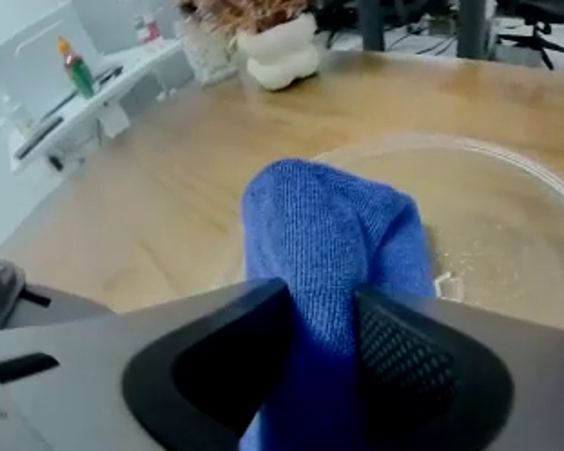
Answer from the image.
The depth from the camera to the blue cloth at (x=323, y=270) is 0.110 metres.
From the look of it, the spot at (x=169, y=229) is 0.253 metres from the camera.
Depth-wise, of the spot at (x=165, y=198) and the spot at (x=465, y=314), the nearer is the spot at (x=465, y=314).
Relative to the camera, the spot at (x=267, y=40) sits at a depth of 0.282 metres.
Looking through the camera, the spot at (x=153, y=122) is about 0.417 metres away.
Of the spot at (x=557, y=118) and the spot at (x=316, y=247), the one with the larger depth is the spot at (x=557, y=118).
